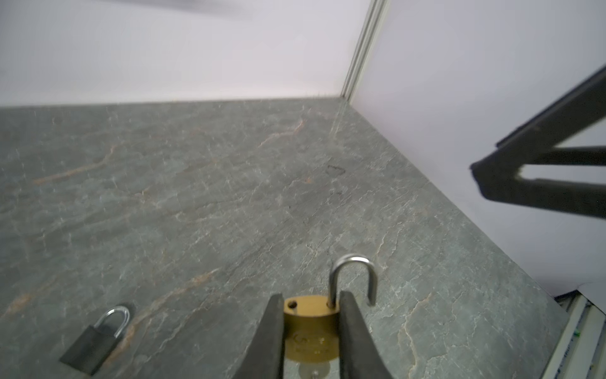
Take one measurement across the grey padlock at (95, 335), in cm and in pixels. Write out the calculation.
Real span ≈ 3.5 cm
Opposite edges: (86, 327), (113, 350)
Span in pixels = √((113 - 86)² + (350 - 327)²) = 35 px
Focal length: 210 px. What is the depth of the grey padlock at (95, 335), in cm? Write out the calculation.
Depth = focal length × real span / span in pixels = 210 × 3.5 / 35 = 21.0 cm
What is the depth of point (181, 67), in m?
0.49
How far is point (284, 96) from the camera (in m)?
0.64
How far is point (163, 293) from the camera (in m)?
0.25
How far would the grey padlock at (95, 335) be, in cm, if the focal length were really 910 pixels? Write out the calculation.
Depth = focal length × real span / span in pixels = 910 × 3.5 / 35 = 91.0 cm
